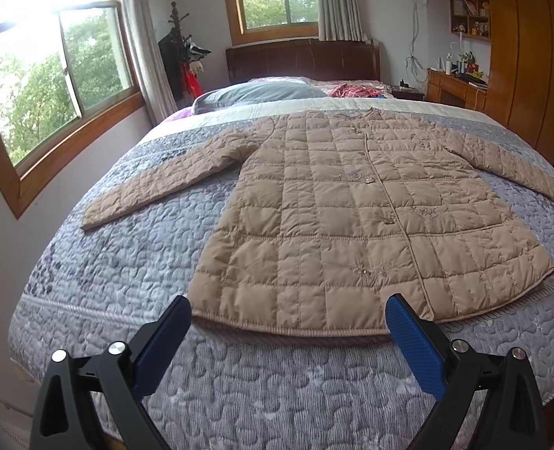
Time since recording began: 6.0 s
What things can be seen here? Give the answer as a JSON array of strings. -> ["quilted coat", "bed", "quilted bedspread", "headboard", "piled bedding", "windows", "curtains", "wooden desk", "wooden cabinet", "gripper fingers"]
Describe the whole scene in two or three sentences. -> A quilted coat is spread out on a large bed in a bright bedroom, with its sleeves stretched to the sides. Bedding is piled near the headboard, and there are windows with trees outside and wooden furniture to the right. Two gripper fingers reach in from the bottom of the view.
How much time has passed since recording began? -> 6.0 s have passed since recording began.
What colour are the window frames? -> Brown
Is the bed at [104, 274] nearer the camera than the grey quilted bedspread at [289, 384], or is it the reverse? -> the grey quilted bedspread
